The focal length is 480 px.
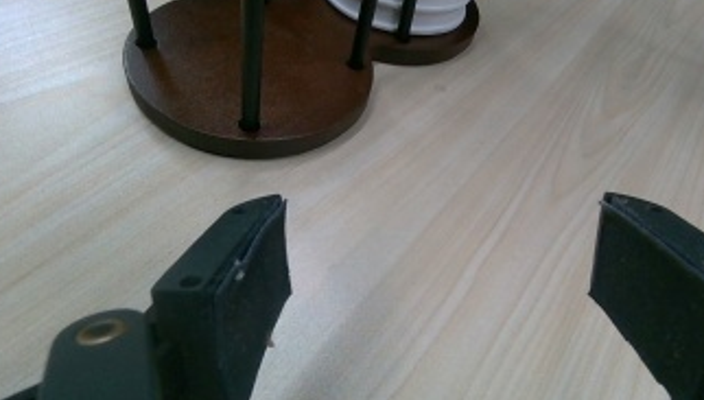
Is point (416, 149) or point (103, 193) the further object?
point (416, 149)

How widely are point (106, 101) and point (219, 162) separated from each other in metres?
0.06

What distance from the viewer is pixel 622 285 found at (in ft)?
0.28

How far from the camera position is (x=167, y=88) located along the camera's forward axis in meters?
0.20

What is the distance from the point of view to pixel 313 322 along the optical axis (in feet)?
0.53

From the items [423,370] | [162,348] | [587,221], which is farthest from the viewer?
[587,221]

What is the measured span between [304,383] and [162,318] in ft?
0.29

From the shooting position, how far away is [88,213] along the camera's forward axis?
17.1cm

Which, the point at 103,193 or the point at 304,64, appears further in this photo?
the point at 304,64

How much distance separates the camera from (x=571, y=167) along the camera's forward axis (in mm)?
227

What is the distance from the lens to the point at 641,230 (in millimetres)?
78

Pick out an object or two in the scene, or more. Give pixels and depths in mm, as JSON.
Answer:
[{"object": "holder", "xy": [248, 81], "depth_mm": 168}]

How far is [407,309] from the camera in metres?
0.17

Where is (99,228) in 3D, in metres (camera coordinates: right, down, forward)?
(-0.085, 0.010, 0.168)

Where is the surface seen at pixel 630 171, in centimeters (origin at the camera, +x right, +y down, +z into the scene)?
(14.5, -1.5, 23.4)

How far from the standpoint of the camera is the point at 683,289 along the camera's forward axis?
68 millimetres

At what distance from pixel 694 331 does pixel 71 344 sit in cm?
8.8

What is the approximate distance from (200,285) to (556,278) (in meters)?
0.16
